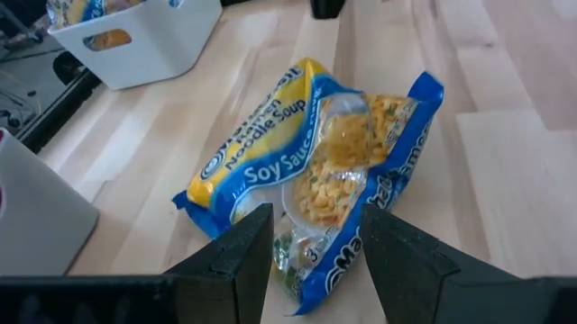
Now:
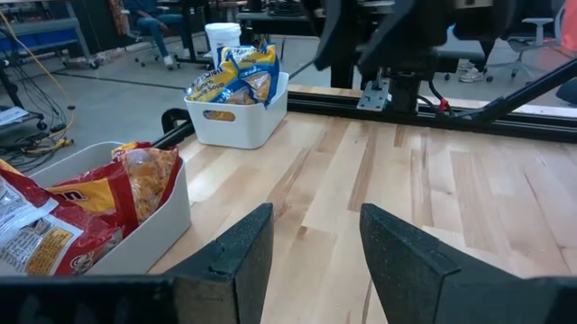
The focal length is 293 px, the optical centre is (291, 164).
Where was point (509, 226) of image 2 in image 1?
out of view
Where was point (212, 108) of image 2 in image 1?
[91, 31]
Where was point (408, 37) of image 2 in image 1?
out of view
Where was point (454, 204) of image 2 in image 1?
[503, 60]
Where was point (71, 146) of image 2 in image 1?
hidden
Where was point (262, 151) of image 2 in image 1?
[196, 73]
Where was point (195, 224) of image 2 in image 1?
[106, 213]
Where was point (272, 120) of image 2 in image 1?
[200, 23]
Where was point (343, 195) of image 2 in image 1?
hidden
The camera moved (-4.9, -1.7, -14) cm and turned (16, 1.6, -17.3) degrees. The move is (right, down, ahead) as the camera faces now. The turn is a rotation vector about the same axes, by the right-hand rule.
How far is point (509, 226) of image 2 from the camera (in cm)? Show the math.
Match in image 1: out of view, so can't triangulate
Depth ~ 32.5 cm
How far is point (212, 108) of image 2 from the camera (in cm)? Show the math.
Match in image 1: (91, 31)
Lens distortion: small
Corrected for the turn = (91, 31) rotated by (-16, -1.6, 17.3) degrees = (134, 70)
Shift in x = 134 - 212 = -78 px
Pixels from centre = 134 - 291 = -157 px
Depth = (focal length * move right - pixels from centre * move ahead) / shift = (293 * (-4.9) - (-157) * (-14)) / (-78) = (-1435.7 - 2198) / (-78) = -3633.7 / (-78) = 46.6 cm
